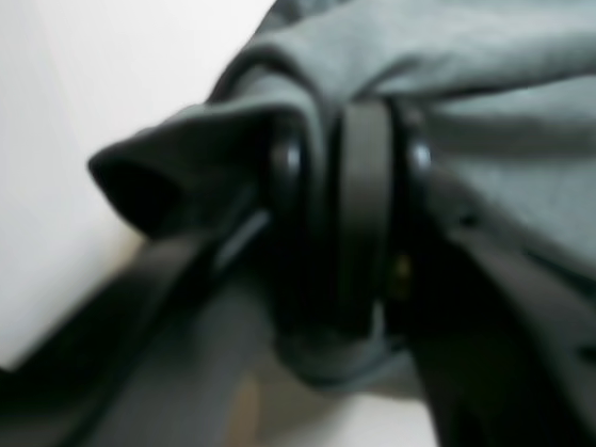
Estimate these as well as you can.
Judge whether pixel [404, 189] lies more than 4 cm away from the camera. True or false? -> true
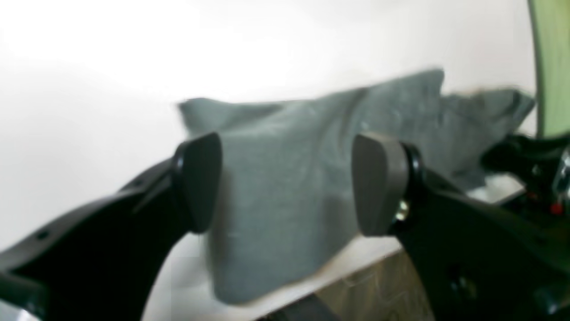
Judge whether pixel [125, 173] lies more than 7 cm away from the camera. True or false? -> true
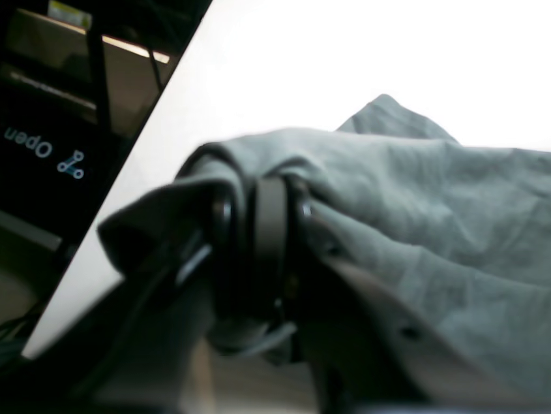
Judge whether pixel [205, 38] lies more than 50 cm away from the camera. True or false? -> false
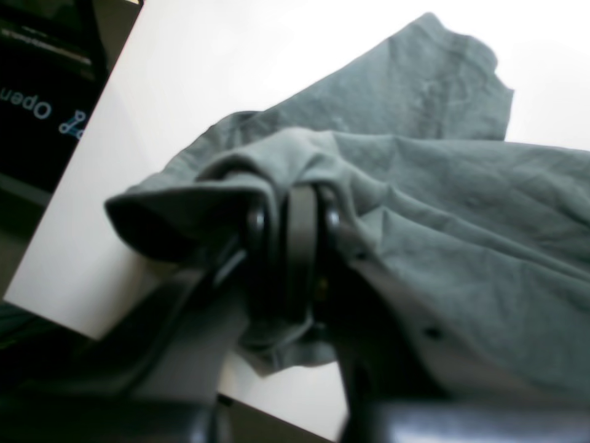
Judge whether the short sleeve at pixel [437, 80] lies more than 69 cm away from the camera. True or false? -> false
